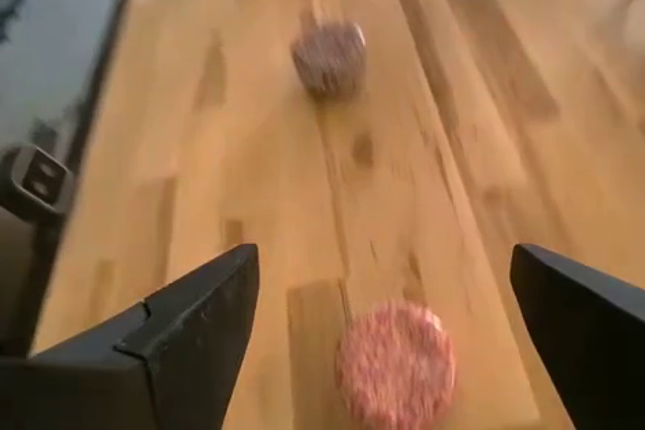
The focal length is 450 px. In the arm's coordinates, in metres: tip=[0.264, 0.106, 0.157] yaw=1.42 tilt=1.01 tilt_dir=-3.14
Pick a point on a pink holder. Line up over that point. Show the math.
Pink holder: at (395, 364)
Spot straight below the gripper: (439, 380)
Offset right in the picture ≈ -0.020 m
Offset up in the picture ≈ 0.008 m
Picture right, in the arm's axes = (cos(yaw), sin(yaw)) = (cos(1.42), sin(1.42)) = (0.150, 0.989)
Picture up, in the arm's axes = (-sin(yaw), cos(yaw)) = (-0.989, 0.150)
Move = offset right × picture right + offset up × picture up = -0.020 × (0.150, 0.989) + 0.008 × (-0.989, 0.150) = (-0.011, -0.019) m
New position = tip + move = (0.264, 0.106) + (-0.011, -0.019) = (0.253, 0.087) m
Distance to move = √((-0.011)² + (-0.019)²) = 0.022 m
Lined up already (within 0.02 m)? 0.022 ≥ 0.02, so no
